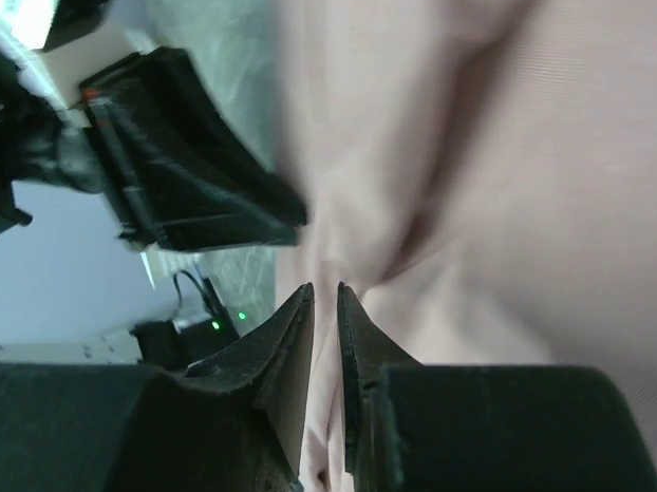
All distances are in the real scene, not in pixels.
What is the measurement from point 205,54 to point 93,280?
0.563 m

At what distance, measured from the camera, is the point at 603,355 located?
11.1 cm

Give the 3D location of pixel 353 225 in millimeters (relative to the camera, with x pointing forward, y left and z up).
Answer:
(203, -12, 10)

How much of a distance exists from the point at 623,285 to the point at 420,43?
9.6 centimetres

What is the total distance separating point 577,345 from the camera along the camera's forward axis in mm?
118

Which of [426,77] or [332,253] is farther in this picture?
[332,253]

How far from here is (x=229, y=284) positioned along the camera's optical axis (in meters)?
0.574

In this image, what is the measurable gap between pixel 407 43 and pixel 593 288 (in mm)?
99

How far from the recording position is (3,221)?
0.877 feet

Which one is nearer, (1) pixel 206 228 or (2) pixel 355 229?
(2) pixel 355 229

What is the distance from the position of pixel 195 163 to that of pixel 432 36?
14.0 centimetres

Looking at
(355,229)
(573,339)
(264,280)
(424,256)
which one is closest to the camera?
(573,339)

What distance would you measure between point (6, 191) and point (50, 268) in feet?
1.803

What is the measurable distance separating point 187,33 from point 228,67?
11.7cm

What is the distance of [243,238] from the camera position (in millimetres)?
252

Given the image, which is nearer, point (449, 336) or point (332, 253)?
point (449, 336)

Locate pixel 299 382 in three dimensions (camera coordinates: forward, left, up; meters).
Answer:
(0.108, 0.008, -0.036)

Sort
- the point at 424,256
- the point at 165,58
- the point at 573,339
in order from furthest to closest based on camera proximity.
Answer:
1. the point at 165,58
2. the point at 424,256
3. the point at 573,339

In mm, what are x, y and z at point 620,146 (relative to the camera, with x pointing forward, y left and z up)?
(92, -67, 23)

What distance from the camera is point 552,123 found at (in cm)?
10.5

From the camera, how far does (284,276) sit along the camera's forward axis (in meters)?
0.320

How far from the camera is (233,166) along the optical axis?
0.791ft

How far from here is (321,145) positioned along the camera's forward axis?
217mm
